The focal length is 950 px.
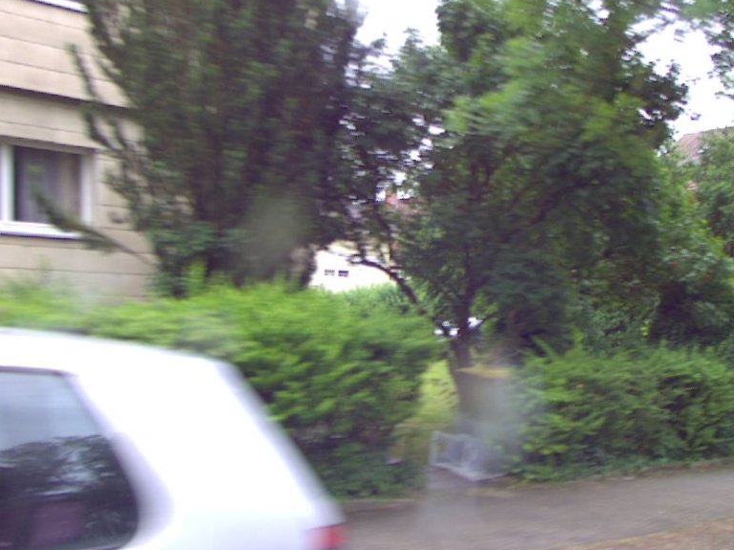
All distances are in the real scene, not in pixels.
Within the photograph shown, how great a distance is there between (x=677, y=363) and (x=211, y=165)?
20.6ft

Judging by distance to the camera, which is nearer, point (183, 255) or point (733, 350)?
point (183, 255)

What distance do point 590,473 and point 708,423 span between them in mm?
3212

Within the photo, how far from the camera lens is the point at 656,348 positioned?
480 inches

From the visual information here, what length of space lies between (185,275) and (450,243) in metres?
3.80

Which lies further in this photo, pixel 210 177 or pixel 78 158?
pixel 78 158

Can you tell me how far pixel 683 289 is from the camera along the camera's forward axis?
1291cm

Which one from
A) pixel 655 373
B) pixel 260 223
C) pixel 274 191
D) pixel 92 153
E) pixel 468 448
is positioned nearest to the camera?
pixel 260 223

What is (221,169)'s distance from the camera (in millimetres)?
8663

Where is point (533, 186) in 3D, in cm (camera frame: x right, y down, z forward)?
(206, -104, 1192)

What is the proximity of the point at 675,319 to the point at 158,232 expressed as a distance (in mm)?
7988

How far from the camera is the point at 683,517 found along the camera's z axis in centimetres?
782

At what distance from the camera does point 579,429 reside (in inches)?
396

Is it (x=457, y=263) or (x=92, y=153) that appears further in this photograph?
(x=92, y=153)

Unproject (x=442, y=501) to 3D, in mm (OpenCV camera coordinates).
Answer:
(658, 1888, 8094)

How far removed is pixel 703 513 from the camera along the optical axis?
8.15 m

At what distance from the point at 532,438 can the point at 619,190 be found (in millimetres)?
2603

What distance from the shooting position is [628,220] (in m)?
10.1

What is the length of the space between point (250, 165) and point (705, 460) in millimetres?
6822

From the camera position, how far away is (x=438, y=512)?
757 cm

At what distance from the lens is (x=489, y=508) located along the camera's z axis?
7.78 m

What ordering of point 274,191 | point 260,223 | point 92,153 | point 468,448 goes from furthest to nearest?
1. point 92,153
2. point 468,448
3. point 274,191
4. point 260,223

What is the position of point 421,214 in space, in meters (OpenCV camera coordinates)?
(0.58, -0.61, 10.28)
